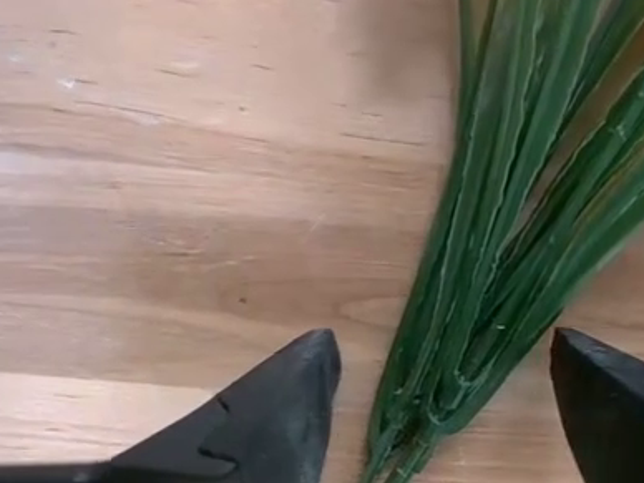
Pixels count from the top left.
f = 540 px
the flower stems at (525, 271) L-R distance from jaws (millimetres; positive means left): -12
